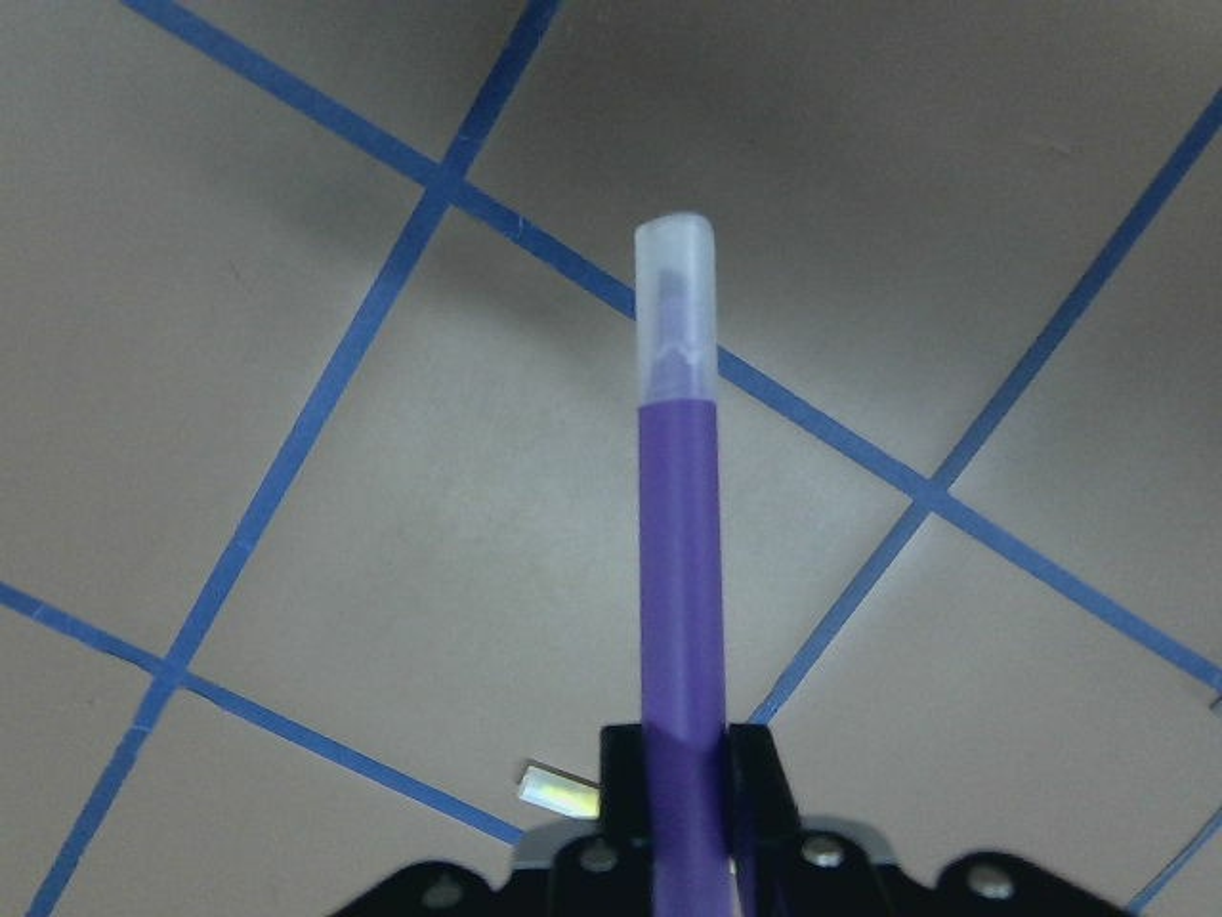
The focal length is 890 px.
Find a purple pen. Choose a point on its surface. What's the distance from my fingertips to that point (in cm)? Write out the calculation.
Where the fingertips would meet: at (685, 779), depth: about 16.0 cm
Purple pen: at (676, 297), depth: about 17.1 cm
Ahead = object depth - fingertip depth = 17.1 - 16.0 = 1.1 cm
Right of the fingertips: about -0.1 cm
Down from the fingertips: about -8.9 cm
Straight-line distance = sqrt(ahead^2 + right^2 + down^2) = sqrt(1.1^2 + (-0.1)^2 + (-8.9)^2) = 9.0 cm
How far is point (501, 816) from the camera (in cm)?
41.4
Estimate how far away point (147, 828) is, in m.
0.404
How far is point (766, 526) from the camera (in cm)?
38.0
